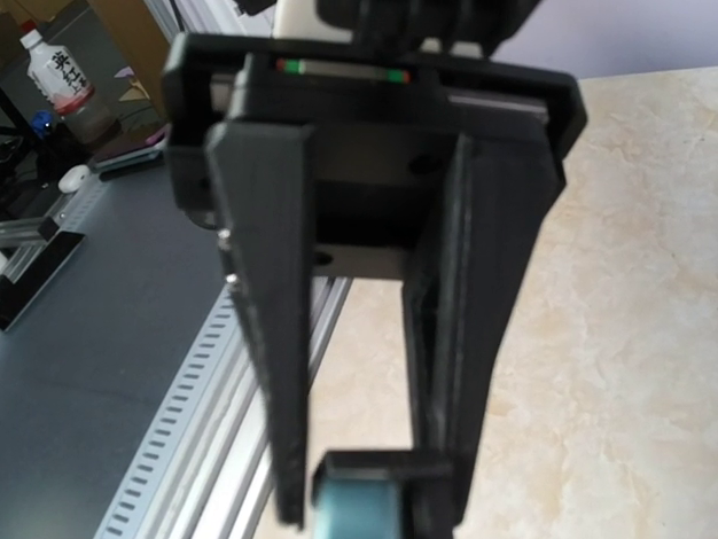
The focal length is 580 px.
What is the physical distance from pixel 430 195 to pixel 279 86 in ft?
0.15

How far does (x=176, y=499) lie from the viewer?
40.2 centimetres

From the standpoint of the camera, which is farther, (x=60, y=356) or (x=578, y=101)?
(x=60, y=356)

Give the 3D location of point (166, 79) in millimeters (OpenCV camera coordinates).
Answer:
(-42, -42, 122)

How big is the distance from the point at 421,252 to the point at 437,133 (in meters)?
0.04

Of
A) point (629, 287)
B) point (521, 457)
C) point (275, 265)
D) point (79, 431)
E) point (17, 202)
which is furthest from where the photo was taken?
point (17, 202)

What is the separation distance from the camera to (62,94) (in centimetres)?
84.1

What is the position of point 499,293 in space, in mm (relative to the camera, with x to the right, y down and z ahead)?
(28, 5, 113)

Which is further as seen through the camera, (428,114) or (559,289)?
(559,289)

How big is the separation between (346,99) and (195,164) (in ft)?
0.15

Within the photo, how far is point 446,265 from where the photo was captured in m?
0.12

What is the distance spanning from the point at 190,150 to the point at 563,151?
9.2cm

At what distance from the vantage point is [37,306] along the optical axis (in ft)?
2.17

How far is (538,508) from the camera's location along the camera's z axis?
311mm

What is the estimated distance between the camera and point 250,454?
1.343 ft

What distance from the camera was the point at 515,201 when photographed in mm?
116

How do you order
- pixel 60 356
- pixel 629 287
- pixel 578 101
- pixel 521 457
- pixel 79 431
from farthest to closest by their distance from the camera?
pixel 60 356 → pixel 79 431 → pixel 629 287 → pixel 521 457 → pixel 578 101

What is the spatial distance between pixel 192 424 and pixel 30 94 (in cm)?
410.8

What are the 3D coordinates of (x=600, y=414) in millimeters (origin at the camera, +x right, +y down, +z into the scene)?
(147, 88, 335)

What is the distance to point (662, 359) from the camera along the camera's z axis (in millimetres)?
343

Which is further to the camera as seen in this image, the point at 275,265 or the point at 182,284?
the point at 182,284

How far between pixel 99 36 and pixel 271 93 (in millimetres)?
4902

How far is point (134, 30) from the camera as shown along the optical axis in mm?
1446
